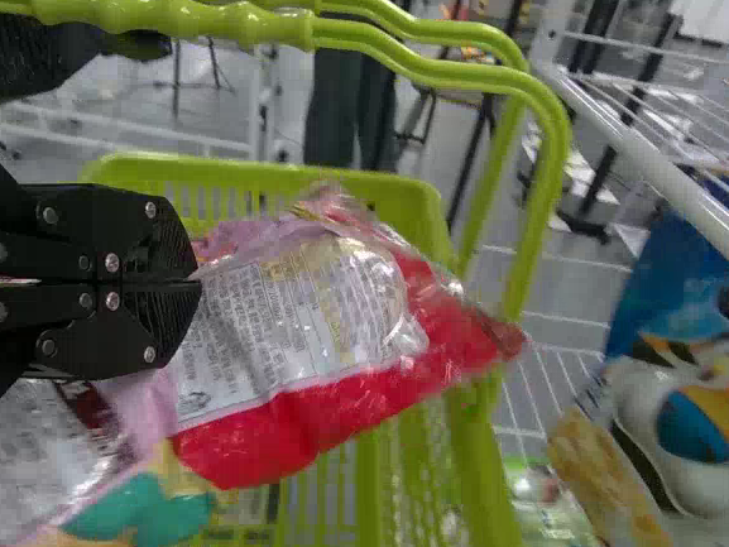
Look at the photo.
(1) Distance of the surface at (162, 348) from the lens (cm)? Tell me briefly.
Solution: Close to 14.9 cm.
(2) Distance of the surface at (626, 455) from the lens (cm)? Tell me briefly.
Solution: Close to 34.5 cm.
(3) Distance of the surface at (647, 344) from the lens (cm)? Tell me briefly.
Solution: Close to 36.3 cm.
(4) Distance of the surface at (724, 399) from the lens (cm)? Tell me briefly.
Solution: Close to 30.1 cm.
